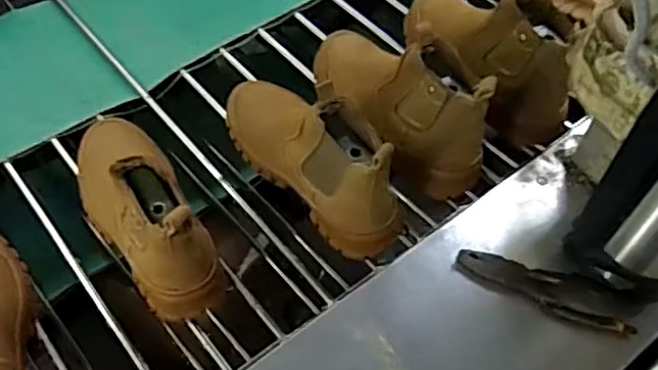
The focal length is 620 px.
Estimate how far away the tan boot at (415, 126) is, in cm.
78.2
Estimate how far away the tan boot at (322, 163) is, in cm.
73.0
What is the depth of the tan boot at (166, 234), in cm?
69.2
